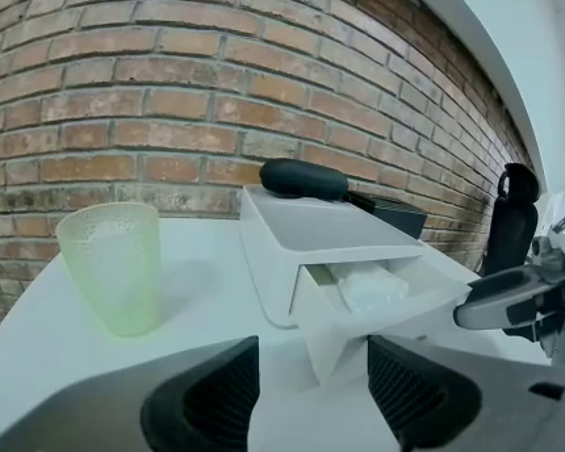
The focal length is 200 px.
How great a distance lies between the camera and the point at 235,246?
0.317 meters

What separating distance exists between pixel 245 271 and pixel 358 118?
1.355 feet

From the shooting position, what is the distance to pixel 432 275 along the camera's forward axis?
0.486 feet

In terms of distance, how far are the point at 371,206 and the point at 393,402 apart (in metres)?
0.372

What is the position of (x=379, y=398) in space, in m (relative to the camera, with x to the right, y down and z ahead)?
(0.042, 0.079, 0.064)

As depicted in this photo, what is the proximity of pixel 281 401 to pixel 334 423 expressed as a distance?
0.040m

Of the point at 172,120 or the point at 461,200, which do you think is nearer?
the point at 172,120

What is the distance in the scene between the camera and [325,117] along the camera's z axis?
396 millimetres

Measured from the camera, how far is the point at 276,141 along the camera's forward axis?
1.281 ft

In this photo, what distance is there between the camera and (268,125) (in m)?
0.375

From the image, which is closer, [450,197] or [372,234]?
[372,234]

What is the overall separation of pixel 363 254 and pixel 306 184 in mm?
169

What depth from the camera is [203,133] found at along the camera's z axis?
34.8 centimetres

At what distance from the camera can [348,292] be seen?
15.1 cm

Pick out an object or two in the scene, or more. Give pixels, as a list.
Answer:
- pale green cup (111, 264)

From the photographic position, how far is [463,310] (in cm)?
12.9

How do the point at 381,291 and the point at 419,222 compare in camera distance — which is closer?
the point at 381,291

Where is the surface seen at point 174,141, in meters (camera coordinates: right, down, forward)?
(-0.201, -0.156, 0.339)
